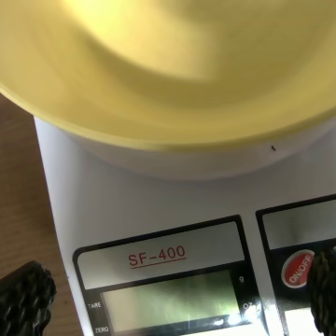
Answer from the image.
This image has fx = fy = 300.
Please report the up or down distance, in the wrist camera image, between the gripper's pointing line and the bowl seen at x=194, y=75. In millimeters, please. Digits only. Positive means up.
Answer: 56
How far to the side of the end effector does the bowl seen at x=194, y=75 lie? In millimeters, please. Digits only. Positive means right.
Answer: 6
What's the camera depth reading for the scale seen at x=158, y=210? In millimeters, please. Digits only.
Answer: 113
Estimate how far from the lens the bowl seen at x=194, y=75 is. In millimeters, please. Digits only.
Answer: 99
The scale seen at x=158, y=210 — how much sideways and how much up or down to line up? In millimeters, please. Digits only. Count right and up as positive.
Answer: (-7, 8)
